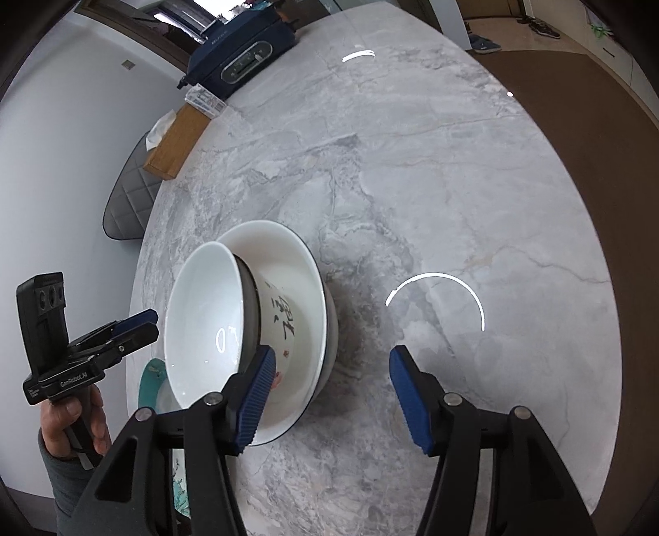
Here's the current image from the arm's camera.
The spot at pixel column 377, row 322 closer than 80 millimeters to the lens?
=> No
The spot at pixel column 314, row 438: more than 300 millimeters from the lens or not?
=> No
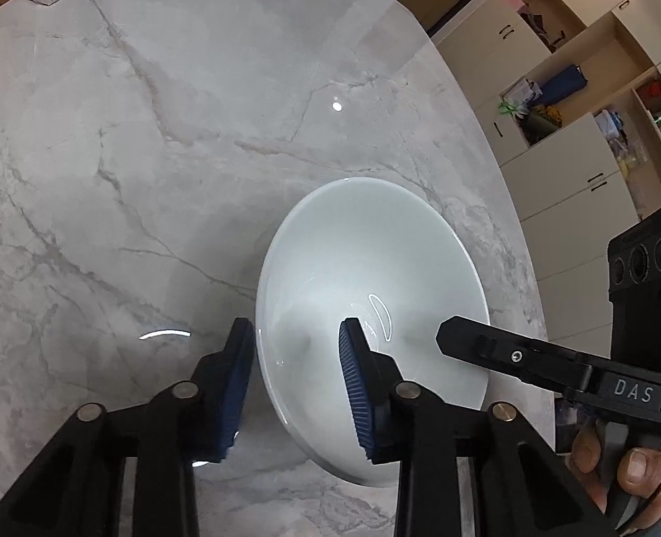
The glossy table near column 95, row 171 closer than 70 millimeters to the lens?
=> No
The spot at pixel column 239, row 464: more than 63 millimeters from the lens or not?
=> Yes
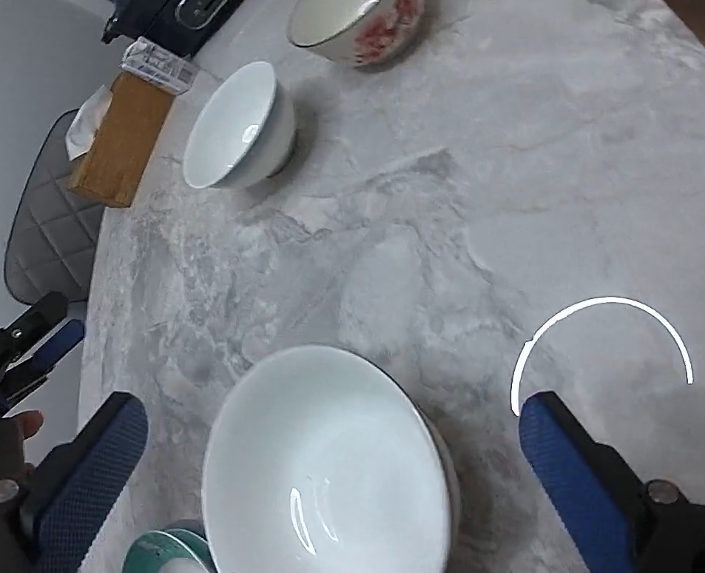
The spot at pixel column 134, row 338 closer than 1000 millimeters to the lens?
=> Yes
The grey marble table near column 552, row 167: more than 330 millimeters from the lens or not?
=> No
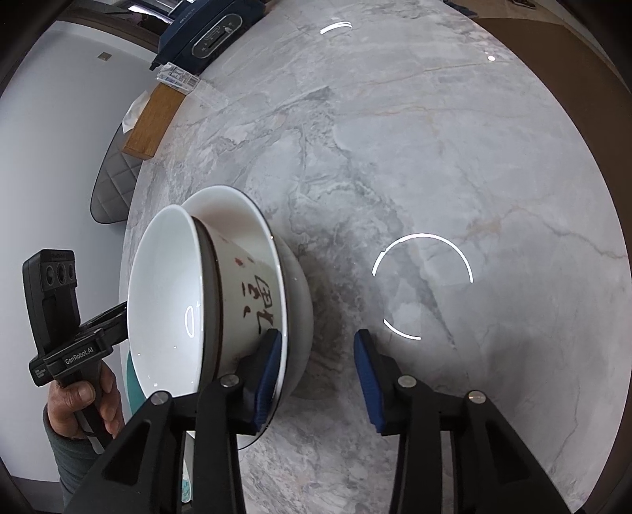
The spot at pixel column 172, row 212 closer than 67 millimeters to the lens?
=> No
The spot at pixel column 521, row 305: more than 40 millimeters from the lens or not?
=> Yes
